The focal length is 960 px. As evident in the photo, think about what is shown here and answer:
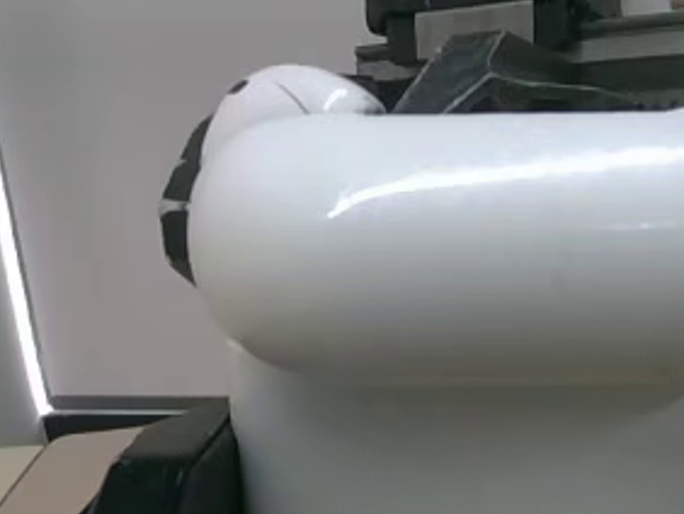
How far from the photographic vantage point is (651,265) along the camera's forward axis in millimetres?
68

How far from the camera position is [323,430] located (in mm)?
84

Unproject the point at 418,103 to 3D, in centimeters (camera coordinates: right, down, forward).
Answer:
(0.9, -1.7, 11.1)

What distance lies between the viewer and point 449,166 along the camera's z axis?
7.1cm

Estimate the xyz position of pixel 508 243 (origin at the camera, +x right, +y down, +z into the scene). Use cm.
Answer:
(1.2, -0.1, 6.9)

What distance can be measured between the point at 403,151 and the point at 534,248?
0.01 meters

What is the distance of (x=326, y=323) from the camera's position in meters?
0.07

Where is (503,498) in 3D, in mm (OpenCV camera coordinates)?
(15, 22, 85)

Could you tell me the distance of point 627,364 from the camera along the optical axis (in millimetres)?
73

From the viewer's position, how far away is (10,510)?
66.2 centimetres

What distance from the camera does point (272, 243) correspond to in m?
0.07

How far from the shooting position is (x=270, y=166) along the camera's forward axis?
7.3 cm

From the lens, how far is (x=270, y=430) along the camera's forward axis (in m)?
0.09

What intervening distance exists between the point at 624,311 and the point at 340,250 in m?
0.02
